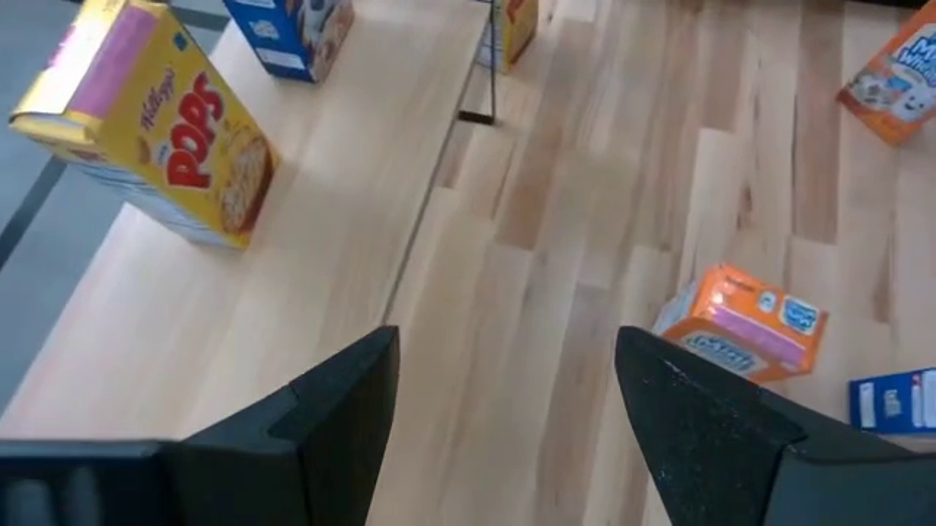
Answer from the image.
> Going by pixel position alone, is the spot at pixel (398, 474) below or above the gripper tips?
below
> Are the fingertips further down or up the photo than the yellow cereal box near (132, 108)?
down
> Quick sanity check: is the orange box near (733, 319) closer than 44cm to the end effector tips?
yes
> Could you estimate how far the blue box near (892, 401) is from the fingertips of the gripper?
about 37.6cm
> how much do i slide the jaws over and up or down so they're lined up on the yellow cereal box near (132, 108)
15.6cm left; 5.1cm up
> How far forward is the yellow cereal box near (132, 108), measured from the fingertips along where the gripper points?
about 11.5cm
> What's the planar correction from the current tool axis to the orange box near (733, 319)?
15.1cm right; 7.4cm down
